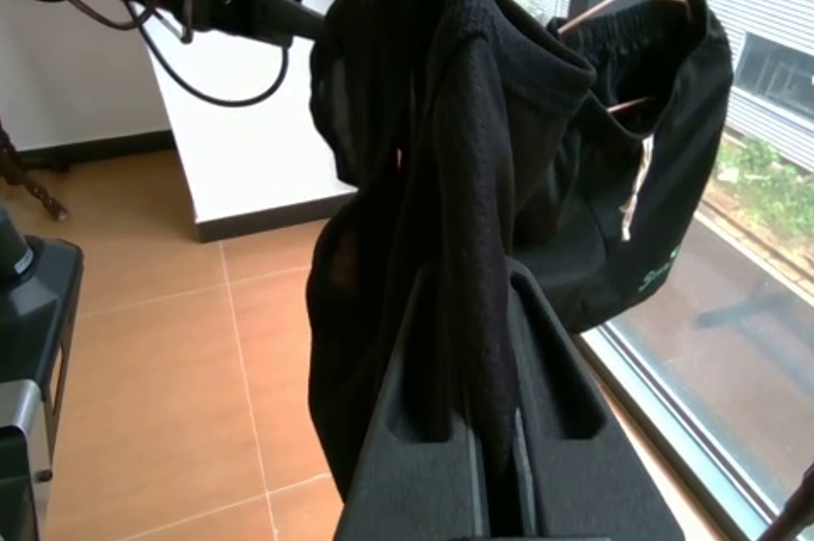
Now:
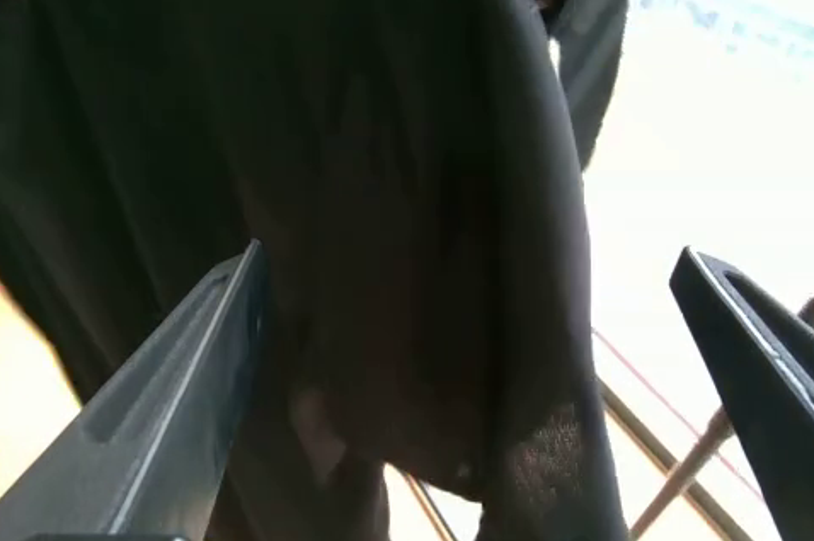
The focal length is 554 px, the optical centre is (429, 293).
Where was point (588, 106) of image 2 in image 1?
[679, 193]
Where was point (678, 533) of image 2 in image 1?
out of view
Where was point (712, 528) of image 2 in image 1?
out of view
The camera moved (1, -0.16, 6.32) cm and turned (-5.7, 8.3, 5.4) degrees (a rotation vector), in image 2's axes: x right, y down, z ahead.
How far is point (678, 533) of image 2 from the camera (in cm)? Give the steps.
Same point in image 1: out of view, so can't triangulate
Estimated depth ~ 109.8 cm
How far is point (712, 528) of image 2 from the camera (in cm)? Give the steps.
Same point in image 1: out of view, so can't triangulate
Estimated depth ~ 111.0 cm
